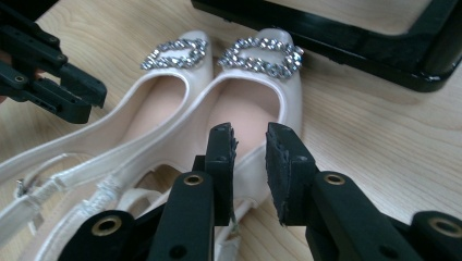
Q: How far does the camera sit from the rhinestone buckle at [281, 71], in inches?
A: about 6.3 in
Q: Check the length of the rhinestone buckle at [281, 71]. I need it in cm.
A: about 5.6 cm
